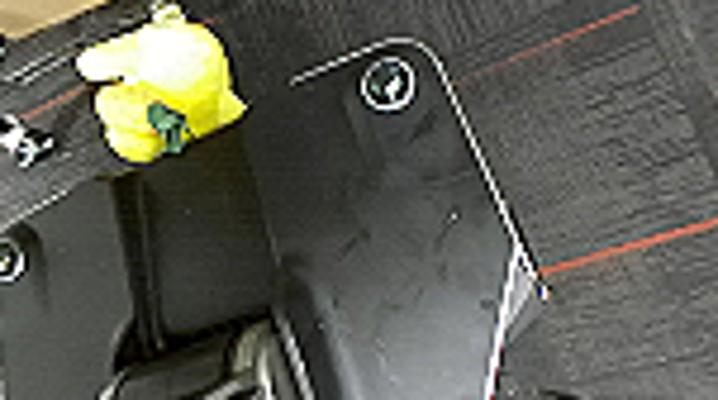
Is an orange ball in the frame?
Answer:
Nope
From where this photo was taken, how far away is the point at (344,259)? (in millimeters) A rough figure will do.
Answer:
422mm
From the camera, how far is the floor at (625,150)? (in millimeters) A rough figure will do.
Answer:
650mm
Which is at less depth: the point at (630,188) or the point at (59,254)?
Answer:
The point at (59,254)
